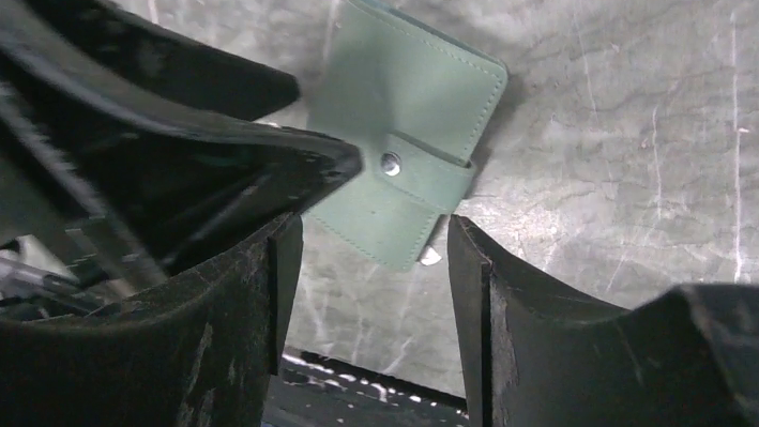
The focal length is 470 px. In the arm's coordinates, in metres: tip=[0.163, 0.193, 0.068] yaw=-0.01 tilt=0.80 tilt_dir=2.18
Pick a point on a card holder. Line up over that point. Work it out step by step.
Card holder: at (400, 119)
Spot straight below the gripper: (442, 189)
Error right in the image ≈ -0.021 m
Error up in the image ≈ 0.028 m
Image right, in the arm's axes = (cos(yaw), sin(yaw)) = (cos(-0.01), sin(-0.01)) = (1.000, -0.010)
Image up, in the arm's axes = (-sin(yaw), cos(yaw)) = (0.010, 1.000)
Move = error right × image right + error up × image up = -0.021 × (1.000, -0.010) + 0.028 × (0.010, 1.000) = (-0.021, 0.028) m
Goal = tip + move = (0.163, 0.193) + (-0.021, 0.028) = (0.142, 0.221) m
Distance to move = √((-0.021)² + 0.028²) = 0.035 m
Lined up to begin with (within 0.02 m)? 0.035 ≥ 0.02, so no
